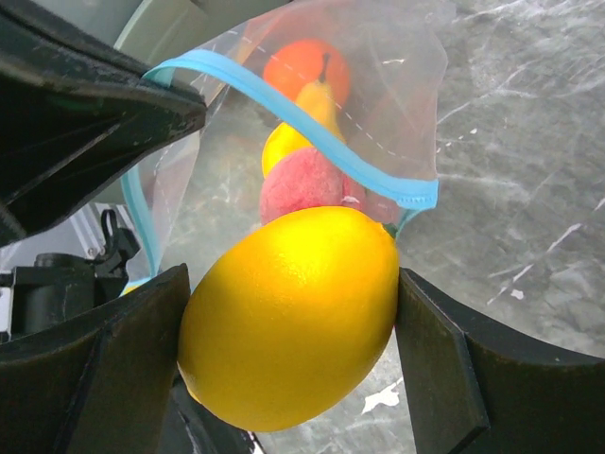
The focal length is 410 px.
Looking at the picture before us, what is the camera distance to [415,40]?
1.157ft

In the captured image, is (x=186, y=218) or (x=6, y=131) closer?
(x=6, y=131)

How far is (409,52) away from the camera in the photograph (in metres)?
0.35

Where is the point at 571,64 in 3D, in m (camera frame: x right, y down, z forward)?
(0.195, -0.117, 0.290)

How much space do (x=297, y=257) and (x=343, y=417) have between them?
266mm

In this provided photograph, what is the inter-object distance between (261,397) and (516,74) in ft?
1.00

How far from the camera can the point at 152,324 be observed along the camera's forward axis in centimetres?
11.1

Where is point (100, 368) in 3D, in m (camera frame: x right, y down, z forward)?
(-0.041, 0.029, 0.083)

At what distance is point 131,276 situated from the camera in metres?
0.47

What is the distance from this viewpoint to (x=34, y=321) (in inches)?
13.33

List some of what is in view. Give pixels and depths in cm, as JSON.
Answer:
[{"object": "yellow lemon-shaped fruit", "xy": [288, 312], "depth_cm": 11.6}]

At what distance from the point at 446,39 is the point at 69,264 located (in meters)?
0.39

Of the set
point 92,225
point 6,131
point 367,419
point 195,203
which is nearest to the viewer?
point 6,131

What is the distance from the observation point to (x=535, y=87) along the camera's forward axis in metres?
0.30

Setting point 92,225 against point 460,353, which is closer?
point 460,353

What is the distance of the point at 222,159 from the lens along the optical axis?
449 mm

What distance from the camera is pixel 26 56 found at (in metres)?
0.10

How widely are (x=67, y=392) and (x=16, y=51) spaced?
77mm
